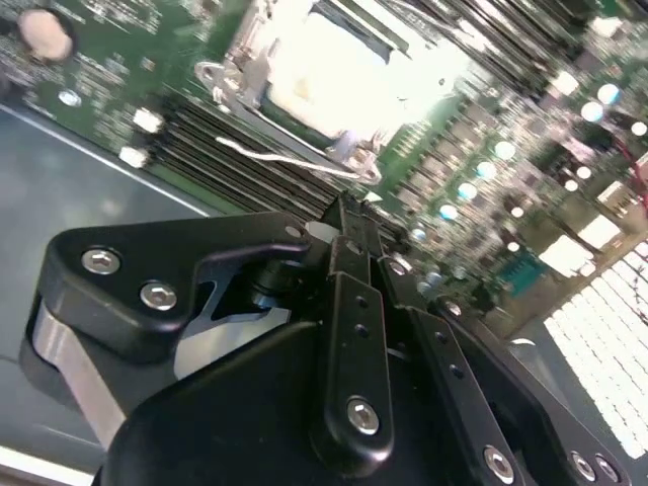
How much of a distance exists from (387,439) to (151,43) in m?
0.190

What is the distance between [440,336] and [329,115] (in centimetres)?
12.7

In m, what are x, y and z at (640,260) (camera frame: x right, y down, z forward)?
(0.148, 0.009, 0.185)

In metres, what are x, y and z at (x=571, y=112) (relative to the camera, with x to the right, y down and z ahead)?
(0.121, -0.062, 0.192)

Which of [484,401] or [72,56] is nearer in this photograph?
[484,401]

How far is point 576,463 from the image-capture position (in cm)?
7.7

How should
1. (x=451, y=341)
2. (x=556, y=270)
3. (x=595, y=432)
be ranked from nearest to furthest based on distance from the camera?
1. (x=451, y=341)
2. (x=595, y=432)
3. (x=556, y=270)

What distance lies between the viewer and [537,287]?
0.227m

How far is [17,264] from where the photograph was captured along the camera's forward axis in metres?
0.251

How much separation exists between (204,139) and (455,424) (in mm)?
174

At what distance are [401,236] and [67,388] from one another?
0.178 meters

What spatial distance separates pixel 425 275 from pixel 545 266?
6.6cm

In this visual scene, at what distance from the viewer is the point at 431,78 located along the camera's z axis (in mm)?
184

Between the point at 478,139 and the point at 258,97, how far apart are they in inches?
4.30

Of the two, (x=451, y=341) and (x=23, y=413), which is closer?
(x=451, y=341)

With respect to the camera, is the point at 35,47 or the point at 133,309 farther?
the point at 35,47

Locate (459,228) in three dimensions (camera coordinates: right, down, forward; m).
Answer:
(0.078, -0.007, 0.227)

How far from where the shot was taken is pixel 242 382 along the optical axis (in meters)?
0.066

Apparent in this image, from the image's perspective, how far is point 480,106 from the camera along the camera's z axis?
0.626 ft

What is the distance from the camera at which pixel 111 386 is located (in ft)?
0.205

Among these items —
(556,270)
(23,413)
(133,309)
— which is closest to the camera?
(133,309)

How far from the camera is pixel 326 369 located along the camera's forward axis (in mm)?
69

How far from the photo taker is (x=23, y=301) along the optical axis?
270 mm
